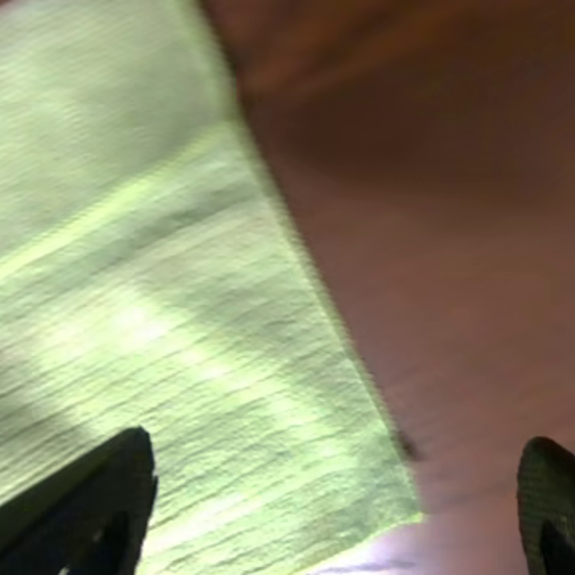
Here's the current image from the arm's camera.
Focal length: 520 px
### Left or right of the gripper: the green cloth seen at (x=74, y=289)?
Left, no doubt.

### How far forward must the end effector still travel before its fingertips come level with the green cloth seen at (x=74, y=289)? In meters, please. Round it.
0.10m ahead.

